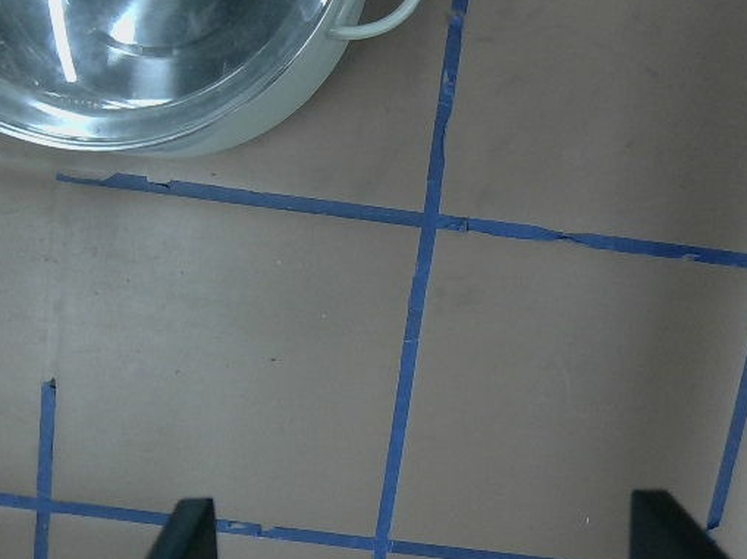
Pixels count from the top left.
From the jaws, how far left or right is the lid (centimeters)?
left: 16.4 centimeters

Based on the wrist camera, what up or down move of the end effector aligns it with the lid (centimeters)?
up: 15.7 centimeters

